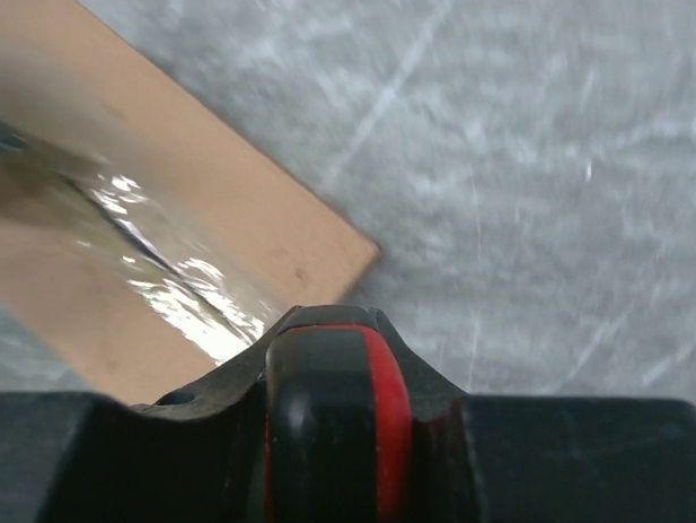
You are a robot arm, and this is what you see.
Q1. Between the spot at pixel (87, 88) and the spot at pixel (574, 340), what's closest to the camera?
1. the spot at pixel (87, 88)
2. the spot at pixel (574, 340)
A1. 1

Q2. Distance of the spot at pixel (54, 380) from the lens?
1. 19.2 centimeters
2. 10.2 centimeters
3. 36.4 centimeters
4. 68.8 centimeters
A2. 3

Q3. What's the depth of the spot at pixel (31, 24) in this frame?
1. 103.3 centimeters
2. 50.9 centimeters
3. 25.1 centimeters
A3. 3

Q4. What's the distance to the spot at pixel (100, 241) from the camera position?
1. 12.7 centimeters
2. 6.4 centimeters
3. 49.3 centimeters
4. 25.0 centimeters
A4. 4

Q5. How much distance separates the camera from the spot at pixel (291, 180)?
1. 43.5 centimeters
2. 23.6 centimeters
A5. 2

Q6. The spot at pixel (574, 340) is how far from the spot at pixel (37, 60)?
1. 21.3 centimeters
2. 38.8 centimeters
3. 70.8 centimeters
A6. 2

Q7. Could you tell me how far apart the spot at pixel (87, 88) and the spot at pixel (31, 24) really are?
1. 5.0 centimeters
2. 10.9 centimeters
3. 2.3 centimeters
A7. 1

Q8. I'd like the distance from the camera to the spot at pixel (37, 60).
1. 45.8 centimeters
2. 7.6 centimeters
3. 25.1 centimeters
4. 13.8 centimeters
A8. 3

